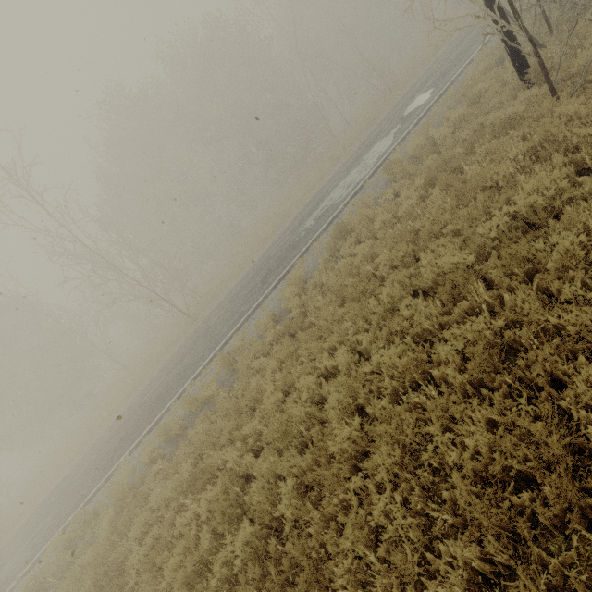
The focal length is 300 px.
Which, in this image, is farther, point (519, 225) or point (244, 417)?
point (244, 417)

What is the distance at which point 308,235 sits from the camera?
13812mm

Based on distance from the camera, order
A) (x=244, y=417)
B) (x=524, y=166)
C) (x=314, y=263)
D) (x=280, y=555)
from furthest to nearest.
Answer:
(x=314, y=263) > (x=244, y=417) > (x=524, y=166) > (x=280, y=555)

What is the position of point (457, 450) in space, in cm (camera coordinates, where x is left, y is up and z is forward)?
(-184, -177, 338)

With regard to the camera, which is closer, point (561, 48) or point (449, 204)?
point (449, 204)

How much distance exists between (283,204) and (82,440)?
77.4ft

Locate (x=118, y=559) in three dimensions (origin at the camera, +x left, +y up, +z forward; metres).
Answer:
(3.90, -5.79, 6.52)

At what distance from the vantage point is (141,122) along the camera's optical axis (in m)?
26.8

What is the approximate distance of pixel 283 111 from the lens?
30.6m

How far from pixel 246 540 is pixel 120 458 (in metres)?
10.1

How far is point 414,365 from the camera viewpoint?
4.61 meters

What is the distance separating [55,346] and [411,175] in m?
28.6

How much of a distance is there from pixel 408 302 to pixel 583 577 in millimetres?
3864

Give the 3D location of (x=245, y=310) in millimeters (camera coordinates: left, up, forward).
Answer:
(2233, -635, 13109)

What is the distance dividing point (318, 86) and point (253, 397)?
1226 inches

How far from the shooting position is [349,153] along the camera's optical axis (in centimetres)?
2114

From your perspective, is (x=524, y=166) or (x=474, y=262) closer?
(x=474, y=262)

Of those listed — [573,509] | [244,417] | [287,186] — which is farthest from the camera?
[287,186]

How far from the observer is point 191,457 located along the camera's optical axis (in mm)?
7156

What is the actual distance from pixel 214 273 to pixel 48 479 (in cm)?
1942

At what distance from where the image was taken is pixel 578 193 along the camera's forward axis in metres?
4.49

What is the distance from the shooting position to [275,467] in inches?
204

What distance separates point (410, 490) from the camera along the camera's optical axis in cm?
357
